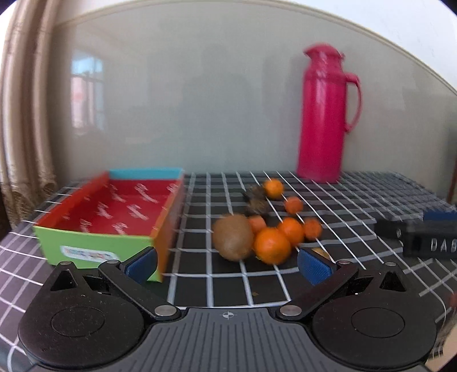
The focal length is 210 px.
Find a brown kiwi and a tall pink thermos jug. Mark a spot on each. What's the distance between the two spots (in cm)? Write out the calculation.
Brown kiwi: pixel (232, 231), depth ≈ 23.5 cm
Tall pink thermos jug: pixel (324, 126), depth ≈ 48.3 cm
Offset in the image plane ≈ 32.6 cm
Depth offset = 48.3 - 23.5 = 24.8 cm
Distance = sqrt(offset in the image plane^2 + depth offset^2) = sqrt(32.6^2 + 24.8^2) = 41.0 cm
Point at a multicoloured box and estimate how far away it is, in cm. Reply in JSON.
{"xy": [126, 211], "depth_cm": 34.5}
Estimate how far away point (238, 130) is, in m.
0.569
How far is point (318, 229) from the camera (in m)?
0.277
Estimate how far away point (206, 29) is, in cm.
45.1
